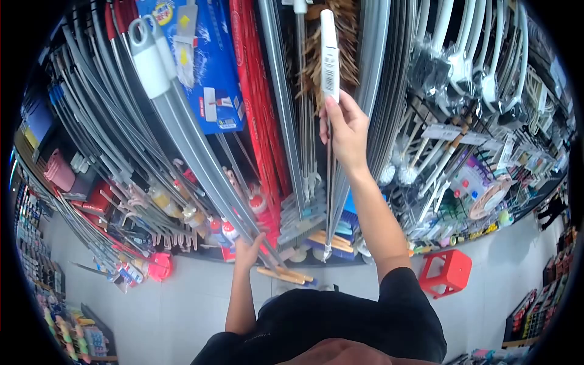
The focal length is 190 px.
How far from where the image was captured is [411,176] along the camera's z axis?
25.18 inches

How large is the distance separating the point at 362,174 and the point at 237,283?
0.402 metres

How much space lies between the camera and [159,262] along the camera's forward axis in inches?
56.07

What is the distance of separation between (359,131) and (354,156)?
0.130 ft

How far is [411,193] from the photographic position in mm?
742

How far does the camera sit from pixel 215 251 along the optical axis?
141.8 centimetres

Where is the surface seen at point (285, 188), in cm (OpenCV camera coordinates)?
(-6.4, 3.0, 102.4)

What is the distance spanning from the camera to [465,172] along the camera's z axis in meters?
0.642

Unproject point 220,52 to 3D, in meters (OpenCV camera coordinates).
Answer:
(-0.159, -0.270, 0.295)

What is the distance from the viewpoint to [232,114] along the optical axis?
42.3 centimetres

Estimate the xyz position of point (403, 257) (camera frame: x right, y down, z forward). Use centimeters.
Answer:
(23.2, 16.0, 33.8)

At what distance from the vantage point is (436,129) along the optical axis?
280 millimetres

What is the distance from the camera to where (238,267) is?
1.440 feet

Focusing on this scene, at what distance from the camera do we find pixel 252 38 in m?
0.375
